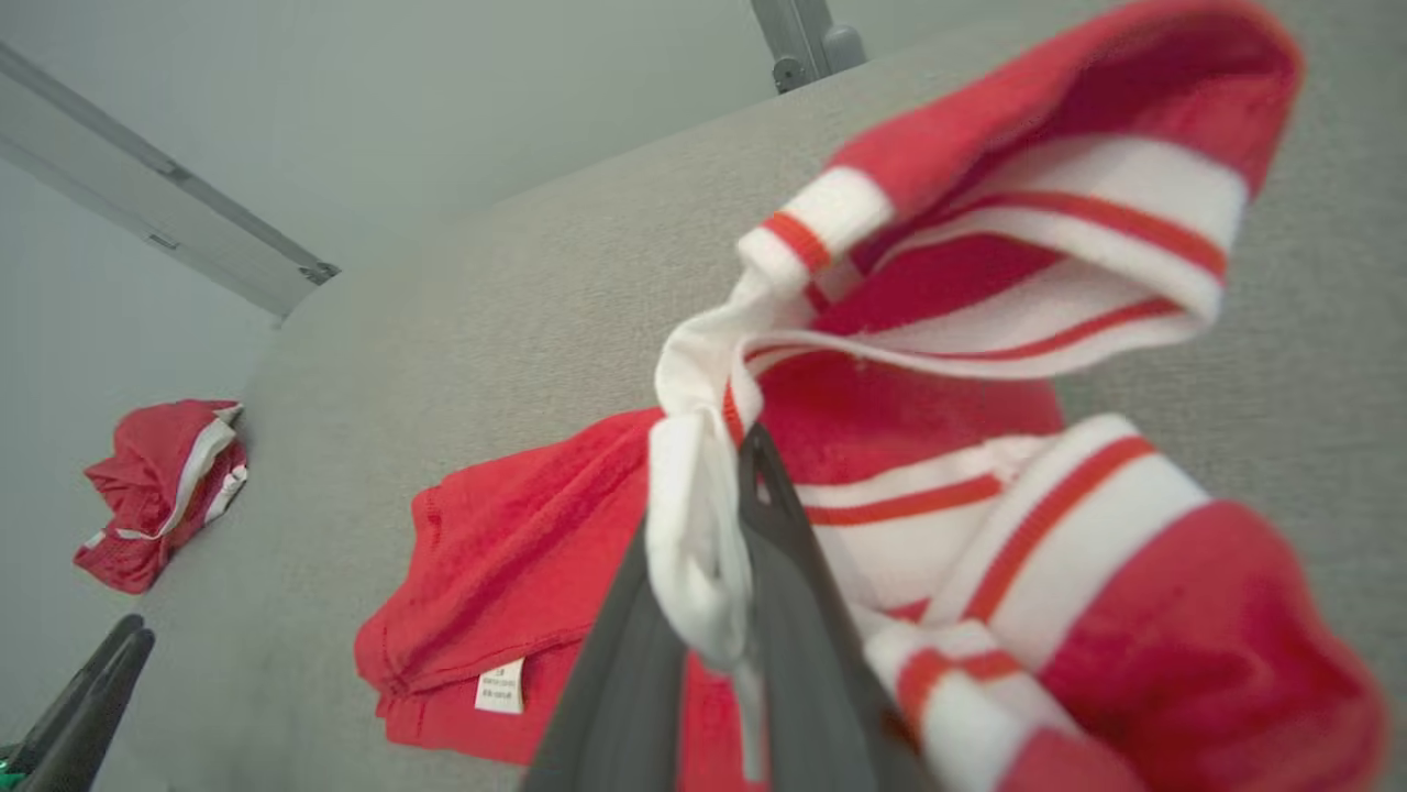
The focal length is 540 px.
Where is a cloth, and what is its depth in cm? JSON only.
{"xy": [173, 474], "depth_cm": 42.7}
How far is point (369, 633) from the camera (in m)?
0.248
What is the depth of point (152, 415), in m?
0.472
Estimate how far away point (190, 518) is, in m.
0.448
